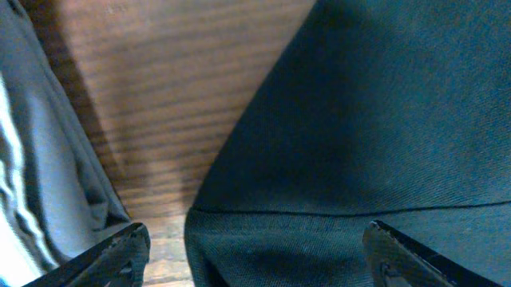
> What offset, measured in the gripper's frame, separates the fingertips from the black cloth at (359, 143)? I need it in cm.
right: 4.5, up: 2.3 and forward: 3.0
